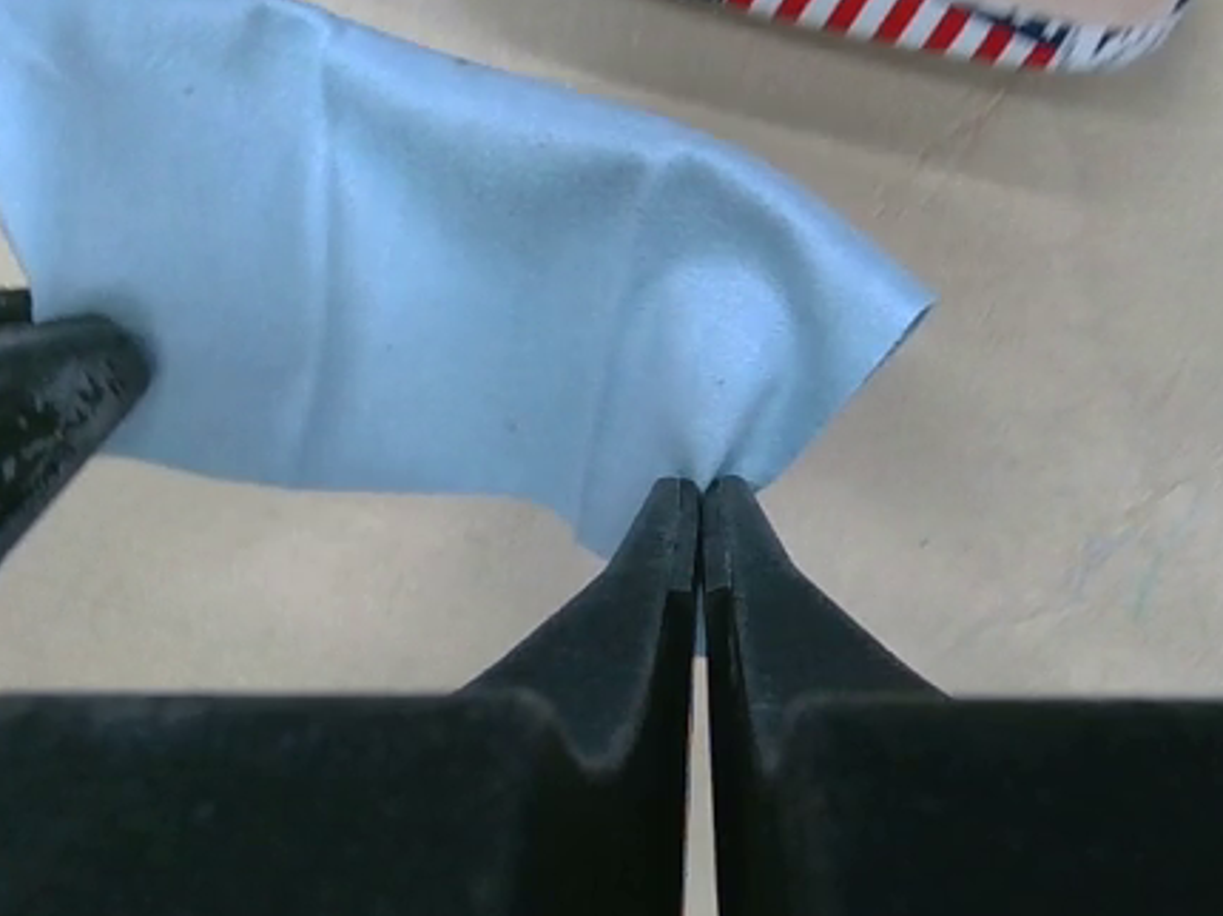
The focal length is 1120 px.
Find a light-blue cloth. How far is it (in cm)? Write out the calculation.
Pixel: (402, 265)
Edges: (354, 489), (441, 54)
Size in pixels = sqrt((441 - 354)**2 + (489 - 54)**2) = 444 px
Actual size ~ 6.2 cm
Depth = focal length * actual size / size in pixels = 1120 * 6.2 / 444 = 15.6 cm
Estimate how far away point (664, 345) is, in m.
0.15
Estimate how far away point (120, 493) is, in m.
0.26
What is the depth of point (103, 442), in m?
0.15
